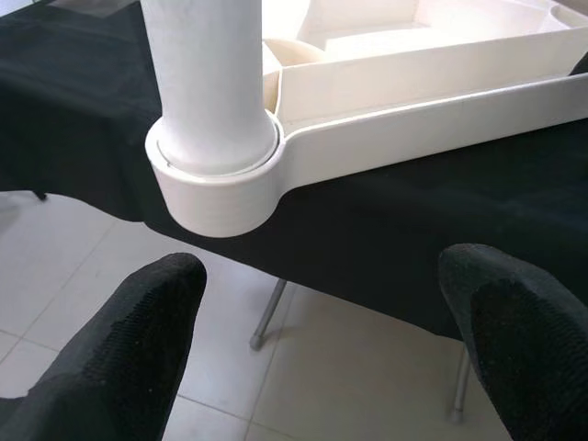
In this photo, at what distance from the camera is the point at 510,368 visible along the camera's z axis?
7.2cm

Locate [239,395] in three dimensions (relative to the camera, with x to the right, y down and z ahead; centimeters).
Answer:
(-12.5, 36.9, 78.0)

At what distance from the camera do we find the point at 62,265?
872 millimetres

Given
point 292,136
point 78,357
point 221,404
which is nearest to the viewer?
point 78,357

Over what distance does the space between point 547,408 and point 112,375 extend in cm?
7.2

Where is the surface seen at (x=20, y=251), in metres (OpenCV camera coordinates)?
(-0.662, 0.078, 0.885)

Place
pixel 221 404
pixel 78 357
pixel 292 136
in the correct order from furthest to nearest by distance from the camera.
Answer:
1. pixel 221 404
2. pixel 292 136
3. pixel 78 357

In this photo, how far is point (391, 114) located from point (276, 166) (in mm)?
72

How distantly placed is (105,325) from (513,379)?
2.99 inches

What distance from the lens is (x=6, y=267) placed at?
861 millimetres

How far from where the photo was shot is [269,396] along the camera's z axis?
2.566 ft

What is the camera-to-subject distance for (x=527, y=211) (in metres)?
0.226

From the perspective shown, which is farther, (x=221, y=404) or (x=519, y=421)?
(x=221, y=404)

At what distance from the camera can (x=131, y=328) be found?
0.066m

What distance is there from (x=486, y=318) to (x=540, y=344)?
1.4cm

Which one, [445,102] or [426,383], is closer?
[445,102]

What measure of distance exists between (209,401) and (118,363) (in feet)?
2.653

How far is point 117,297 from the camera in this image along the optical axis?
0.073 meters

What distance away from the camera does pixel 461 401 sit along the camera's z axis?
2.540 ft

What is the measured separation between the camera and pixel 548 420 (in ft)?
0.204

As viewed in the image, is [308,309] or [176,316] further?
[308,309]

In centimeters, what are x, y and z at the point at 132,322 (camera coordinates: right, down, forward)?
(-3.0, 1.9, 6.7)

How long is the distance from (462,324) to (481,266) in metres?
0.016
